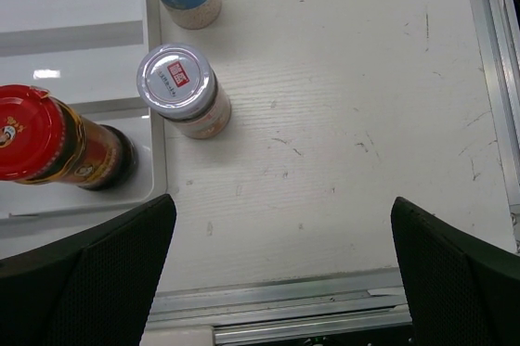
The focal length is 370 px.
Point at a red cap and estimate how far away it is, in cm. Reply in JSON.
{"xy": [32, 120], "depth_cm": 23.8}
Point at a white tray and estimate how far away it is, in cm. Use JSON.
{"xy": [79, 6], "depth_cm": 39.3}
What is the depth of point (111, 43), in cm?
38.9
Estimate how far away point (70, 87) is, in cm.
38.1
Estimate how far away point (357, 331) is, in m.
0.35
